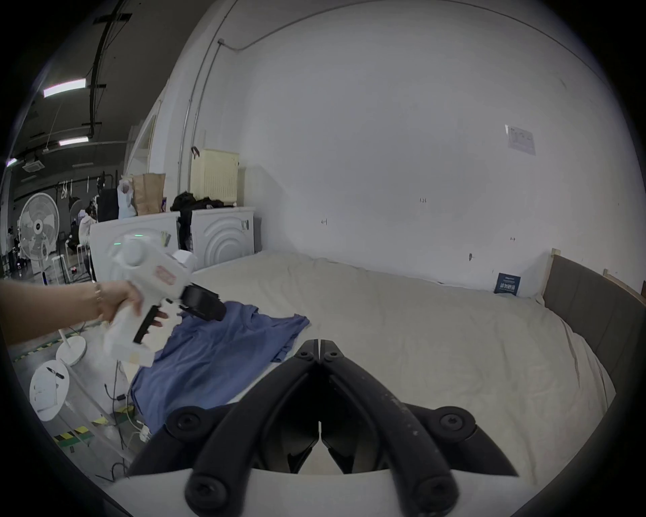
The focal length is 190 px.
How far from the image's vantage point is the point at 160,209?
2.821ft

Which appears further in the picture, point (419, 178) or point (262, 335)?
point (419, 178)

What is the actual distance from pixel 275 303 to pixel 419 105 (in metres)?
1.380

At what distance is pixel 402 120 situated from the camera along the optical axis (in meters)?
0.924

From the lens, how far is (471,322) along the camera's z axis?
55.1cm

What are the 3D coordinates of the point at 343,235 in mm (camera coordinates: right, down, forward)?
(138, -163, 1283)

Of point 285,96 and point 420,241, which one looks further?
point 285,96

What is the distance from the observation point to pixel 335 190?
1.245 metres

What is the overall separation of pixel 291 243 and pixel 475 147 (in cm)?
146.8

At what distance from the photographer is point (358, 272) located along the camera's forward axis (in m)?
1.078

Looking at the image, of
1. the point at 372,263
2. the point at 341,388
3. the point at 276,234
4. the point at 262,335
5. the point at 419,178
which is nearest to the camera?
the point at 341,388

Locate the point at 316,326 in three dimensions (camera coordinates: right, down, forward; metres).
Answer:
(-0.020, 0.205, 0.554)

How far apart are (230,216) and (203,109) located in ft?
5.102

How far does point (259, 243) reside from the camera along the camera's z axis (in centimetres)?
168.6

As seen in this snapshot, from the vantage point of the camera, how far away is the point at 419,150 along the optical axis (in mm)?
931

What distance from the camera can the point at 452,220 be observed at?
0.933 metres

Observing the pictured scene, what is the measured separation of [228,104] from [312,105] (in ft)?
4.193

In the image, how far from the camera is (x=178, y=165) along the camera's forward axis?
4.781 ft

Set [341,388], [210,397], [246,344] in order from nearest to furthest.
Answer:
[341,388], [210,397], [246,344]

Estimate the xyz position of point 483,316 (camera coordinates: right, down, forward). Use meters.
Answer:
(0.659, 0.237, 0.579)

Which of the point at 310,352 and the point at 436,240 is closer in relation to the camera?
the point at 310,352

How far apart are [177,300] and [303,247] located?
1226mm

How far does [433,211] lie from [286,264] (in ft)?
3.043
